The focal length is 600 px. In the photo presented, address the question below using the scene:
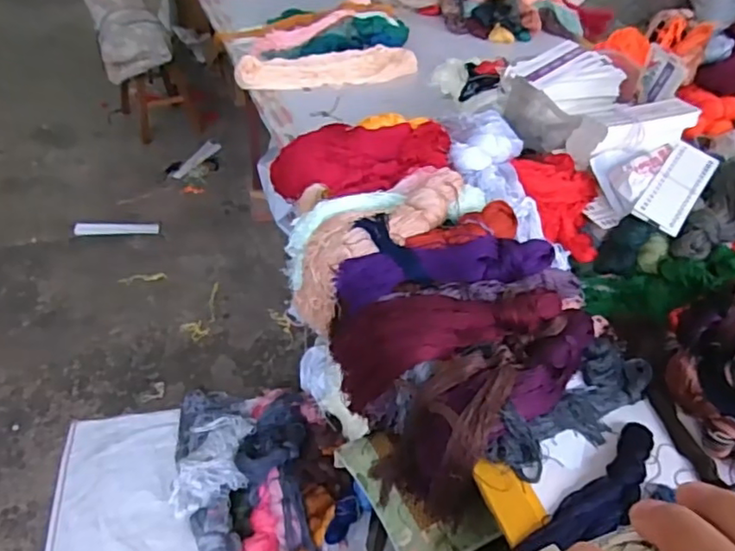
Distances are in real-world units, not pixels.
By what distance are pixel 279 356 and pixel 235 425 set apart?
0.300m

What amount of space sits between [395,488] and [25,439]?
3.510ft

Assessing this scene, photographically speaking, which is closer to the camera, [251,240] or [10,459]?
[10,459]

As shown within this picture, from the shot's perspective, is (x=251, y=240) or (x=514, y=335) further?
(x=251, y=240)

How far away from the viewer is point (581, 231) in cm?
116.5

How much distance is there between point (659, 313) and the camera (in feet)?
3.382

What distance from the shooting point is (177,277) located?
1.961 meters

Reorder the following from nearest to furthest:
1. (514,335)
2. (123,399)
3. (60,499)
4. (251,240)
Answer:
(514,335) → (60,499) → (123,399) → (251,240)

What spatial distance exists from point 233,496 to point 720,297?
1.073 metres

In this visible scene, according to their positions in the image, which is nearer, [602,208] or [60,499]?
[602,208]

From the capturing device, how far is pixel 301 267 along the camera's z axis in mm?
1125

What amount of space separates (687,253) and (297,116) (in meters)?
0.984

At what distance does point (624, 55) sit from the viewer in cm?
144.9

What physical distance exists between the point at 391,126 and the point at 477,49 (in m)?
0.959

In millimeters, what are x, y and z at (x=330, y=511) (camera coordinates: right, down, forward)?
(-85, 547, 1390)

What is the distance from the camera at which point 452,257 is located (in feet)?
3.225

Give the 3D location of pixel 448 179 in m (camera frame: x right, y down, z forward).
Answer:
(0.147, -0.173, 1.071)

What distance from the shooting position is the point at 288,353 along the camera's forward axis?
5.833 ft

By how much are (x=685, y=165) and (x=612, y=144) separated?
0.147 metres

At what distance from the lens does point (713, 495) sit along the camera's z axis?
214 mm

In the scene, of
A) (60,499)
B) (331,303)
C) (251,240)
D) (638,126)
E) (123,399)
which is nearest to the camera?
(331,303)

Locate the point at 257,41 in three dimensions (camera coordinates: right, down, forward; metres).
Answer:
(-0.333, -0.711, 1.835)

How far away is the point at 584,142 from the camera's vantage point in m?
1.217
